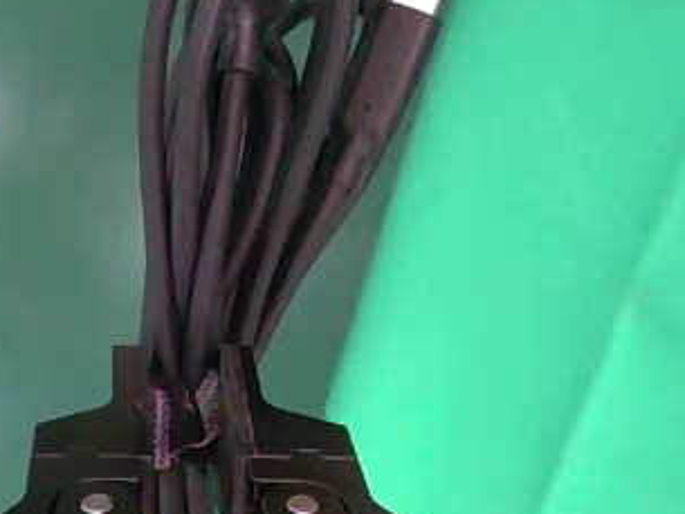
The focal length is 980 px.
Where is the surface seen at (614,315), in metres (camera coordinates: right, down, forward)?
(0.107, 0.025, 0.427)

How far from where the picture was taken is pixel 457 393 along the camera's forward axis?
0.46 meters

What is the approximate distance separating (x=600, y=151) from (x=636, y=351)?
81 millimetres

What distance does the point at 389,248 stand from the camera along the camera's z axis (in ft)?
1.56

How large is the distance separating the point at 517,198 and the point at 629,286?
58 mm

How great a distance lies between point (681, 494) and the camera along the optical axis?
418 millimetres

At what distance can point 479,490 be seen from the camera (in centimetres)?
45.8

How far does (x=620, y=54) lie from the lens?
1.379 ft

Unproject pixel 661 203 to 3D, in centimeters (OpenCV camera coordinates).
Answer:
(12.0, -1.9, 41.7)

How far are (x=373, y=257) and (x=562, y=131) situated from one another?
0.10 meters

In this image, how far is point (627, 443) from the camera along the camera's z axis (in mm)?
427

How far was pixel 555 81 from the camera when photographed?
43.2cm

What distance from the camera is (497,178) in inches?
17.59

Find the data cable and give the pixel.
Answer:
(250,149)

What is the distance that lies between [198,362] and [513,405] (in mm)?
307
